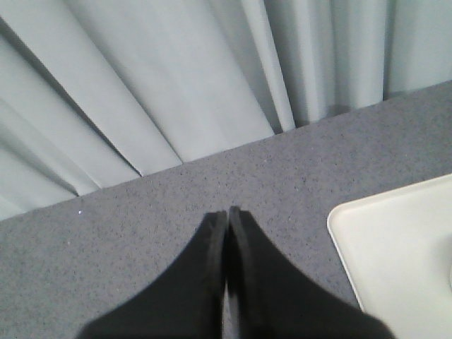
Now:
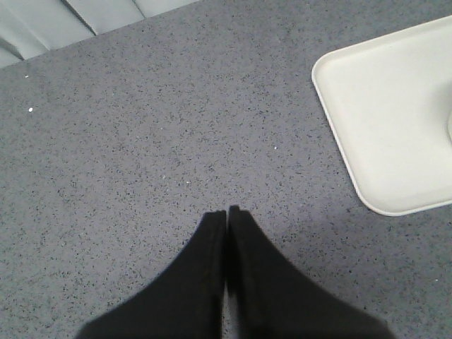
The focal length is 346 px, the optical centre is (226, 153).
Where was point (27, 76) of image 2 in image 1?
[80, 209]
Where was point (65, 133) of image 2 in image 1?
[111, 268]
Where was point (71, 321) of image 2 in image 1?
out of view
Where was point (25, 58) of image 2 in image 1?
[80, 195]
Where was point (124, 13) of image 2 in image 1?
[167, 160]
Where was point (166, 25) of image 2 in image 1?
[201, 169]
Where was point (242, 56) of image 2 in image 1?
[266, 201]
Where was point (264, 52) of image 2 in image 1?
[285, 198]
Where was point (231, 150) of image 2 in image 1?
hidden
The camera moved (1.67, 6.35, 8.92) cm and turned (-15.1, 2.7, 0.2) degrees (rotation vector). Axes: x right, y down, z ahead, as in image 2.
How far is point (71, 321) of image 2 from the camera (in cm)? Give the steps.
Same point in image 1: out of view, so can't triangulate
Depth by eye: about 38.2 cm
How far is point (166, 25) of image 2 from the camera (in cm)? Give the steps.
Same point in image 1: (201, 169)
Lens distortion: small
Without the rotation = (201, 169) rotated by (15.1, -2.7, -0.2) degrees = (184, 77)
Shift in y = 77 - 25 = 52 px
Pixels from centre = 77 - 153 = -76 px
Depth = (focal length * move down - pixels from centre * move ahead) / shift = (346 * 6.35 - (-76) * 8.92) / 52 = (2197.1 - (-677.92)) / 52 = 2875.02 / 52 = 55.3 cm
